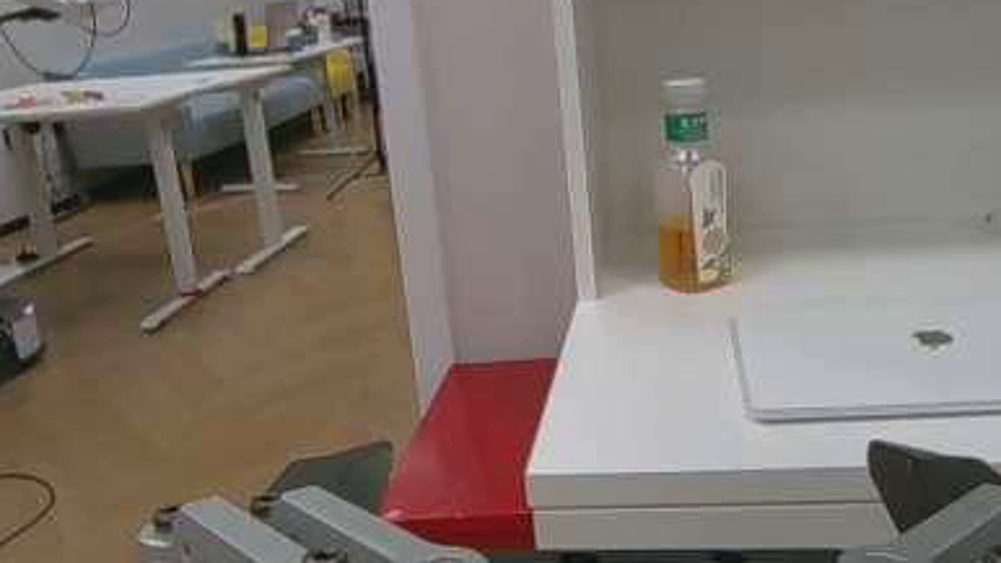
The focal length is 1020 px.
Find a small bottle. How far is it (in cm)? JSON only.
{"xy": [693, 237], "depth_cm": 94.8}
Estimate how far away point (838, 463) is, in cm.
63.5
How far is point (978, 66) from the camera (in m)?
1.10
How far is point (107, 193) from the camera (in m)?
5.35
